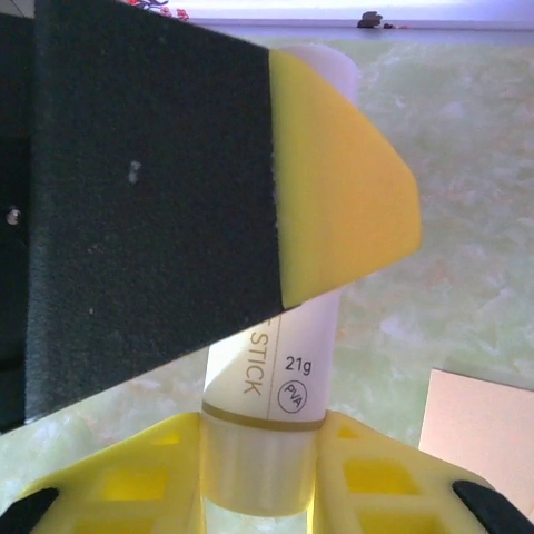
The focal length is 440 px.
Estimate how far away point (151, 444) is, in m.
0.078
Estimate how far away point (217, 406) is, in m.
0.083
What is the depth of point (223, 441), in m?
0.081
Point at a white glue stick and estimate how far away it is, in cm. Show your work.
Pixel: (266, 395)
Edges: (204, 392), (326, 406)
Apparent size = sqrt((326 - 204)**2 + (406 - 392)**2) = 123 px
Physical size ~ 2.4 cm
Distance = focal length * physical size / apparent size = 440 * 2.4 / 123 = 8.6 cm
